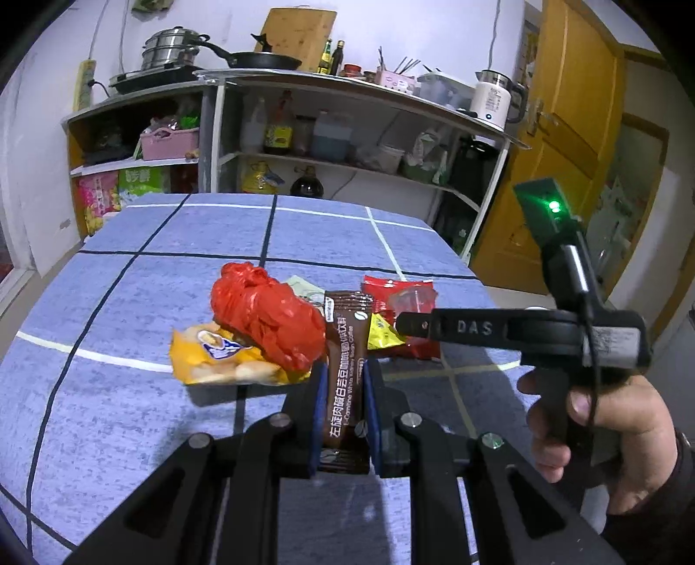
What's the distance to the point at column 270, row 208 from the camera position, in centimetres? roughly 40.3 centimetres
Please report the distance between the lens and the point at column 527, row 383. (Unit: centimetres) roughly 12.4 centimetres
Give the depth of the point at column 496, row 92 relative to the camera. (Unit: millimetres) roughly 598 millimetres
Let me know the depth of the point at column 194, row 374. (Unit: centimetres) roughly 11.8 centimetres
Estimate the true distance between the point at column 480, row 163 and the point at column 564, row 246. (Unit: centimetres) roughly 131.4 centimetres
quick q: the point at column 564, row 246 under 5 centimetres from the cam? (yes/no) no
